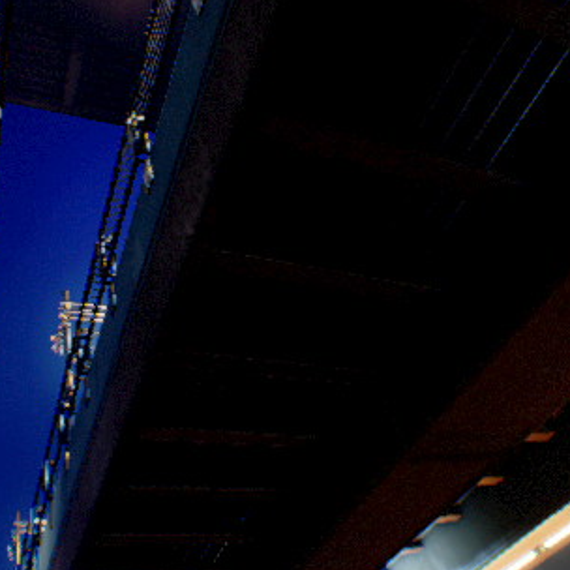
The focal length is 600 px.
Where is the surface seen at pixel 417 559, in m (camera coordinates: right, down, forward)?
(3.48, 7.28, 15.82)

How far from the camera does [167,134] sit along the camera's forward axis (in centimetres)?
776

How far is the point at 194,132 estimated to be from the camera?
6.86m

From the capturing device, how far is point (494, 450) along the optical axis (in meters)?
9.18

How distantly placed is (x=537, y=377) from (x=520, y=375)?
1.08 feet

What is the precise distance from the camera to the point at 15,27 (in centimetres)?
1878

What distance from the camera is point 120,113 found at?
21.9 m

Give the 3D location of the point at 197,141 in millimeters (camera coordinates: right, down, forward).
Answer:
(-981, -1595, 6706)

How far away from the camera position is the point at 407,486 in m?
9.26

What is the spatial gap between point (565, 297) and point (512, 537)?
873cm

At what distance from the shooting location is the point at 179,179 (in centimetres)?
724

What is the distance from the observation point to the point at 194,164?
676 cm

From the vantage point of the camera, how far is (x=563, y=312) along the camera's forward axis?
6847 millimetres

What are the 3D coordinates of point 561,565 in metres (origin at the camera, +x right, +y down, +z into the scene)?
(13.71, 13.96, 29.86)
